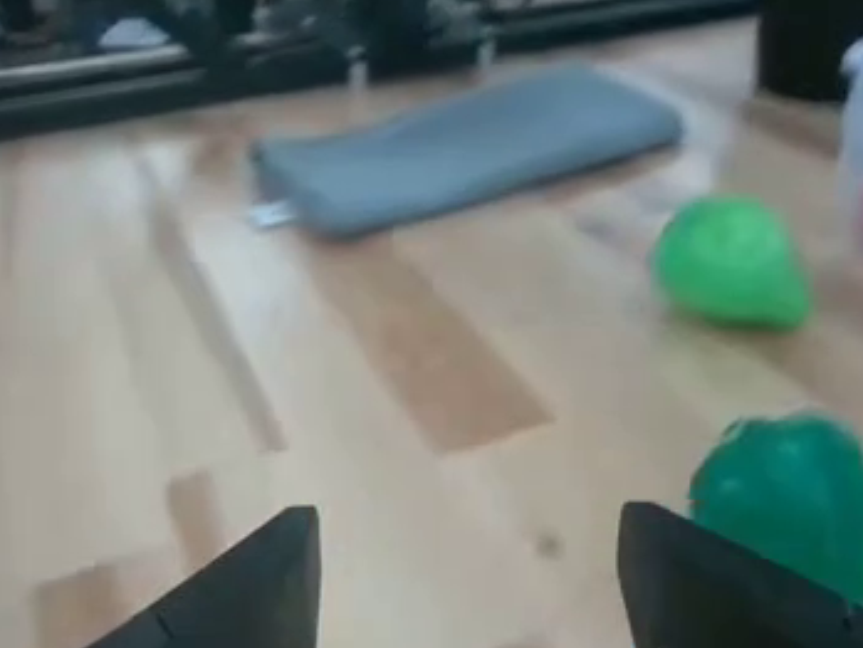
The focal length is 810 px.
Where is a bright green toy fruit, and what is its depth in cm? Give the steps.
Position in the image: (725, 258)
Opposite edges: (654, 263), (802, 263)
Apparent size = 802 - 654 = 148 px
Actual size ≈ 5.5 cm
Distance = focal length · actual size / apparent size = 810 · 5.5 / 148 = 30.1 cm
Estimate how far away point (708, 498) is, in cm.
21.4
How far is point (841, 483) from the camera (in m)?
0.197
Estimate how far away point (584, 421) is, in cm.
28.2
